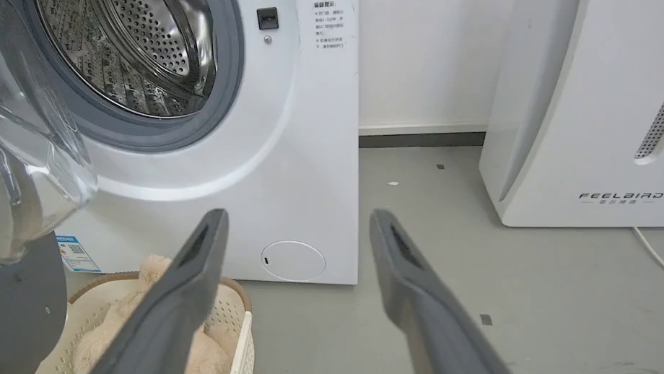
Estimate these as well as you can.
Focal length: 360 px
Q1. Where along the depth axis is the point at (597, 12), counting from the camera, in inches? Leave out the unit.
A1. 19.6

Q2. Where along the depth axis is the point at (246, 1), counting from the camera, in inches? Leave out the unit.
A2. 15.0

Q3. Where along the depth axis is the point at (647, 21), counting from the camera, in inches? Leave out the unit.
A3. 19.6

